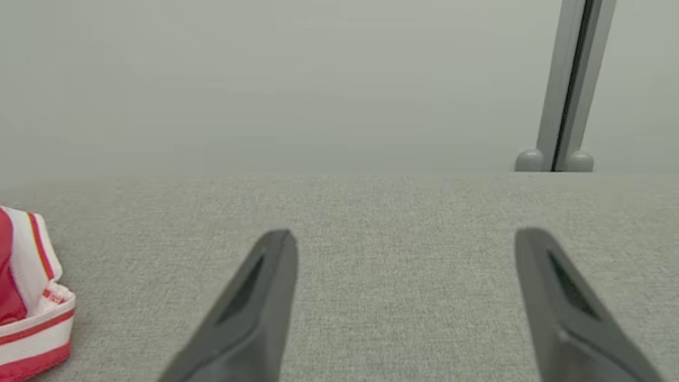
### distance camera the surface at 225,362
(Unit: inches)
3.1 inches.

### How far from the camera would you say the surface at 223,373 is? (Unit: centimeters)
7.8 centimeters.

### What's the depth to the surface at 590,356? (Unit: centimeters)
7.1 centimeters.

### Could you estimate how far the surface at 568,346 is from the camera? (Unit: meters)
0.074 meters.

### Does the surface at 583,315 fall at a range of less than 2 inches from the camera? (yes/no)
No.

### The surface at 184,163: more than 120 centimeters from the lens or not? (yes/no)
No.

